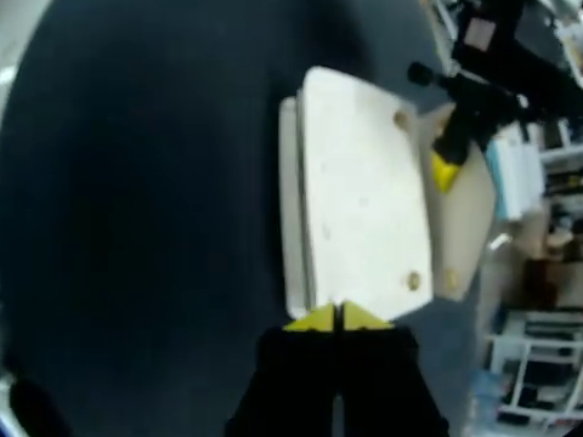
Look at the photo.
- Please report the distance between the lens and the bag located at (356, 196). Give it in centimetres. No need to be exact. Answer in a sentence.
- The estimated depth of the bag located at (356, 196) from the camera is 19 cm.
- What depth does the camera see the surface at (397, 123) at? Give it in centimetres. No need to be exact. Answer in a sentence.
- From where the picture was taken, the surface at (397, 123) is about 21 cm away.
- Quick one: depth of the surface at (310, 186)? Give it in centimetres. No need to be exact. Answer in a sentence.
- The camera is separated from the surface at (310, 186) by 17 cm.
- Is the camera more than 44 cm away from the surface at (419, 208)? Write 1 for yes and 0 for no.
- 0
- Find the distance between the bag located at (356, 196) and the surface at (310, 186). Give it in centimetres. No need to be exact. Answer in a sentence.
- The distance separating the bag located at (356, 196) and the surface at (310, 186) is roughly 4 cm.
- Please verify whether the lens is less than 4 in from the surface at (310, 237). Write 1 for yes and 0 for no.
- 0
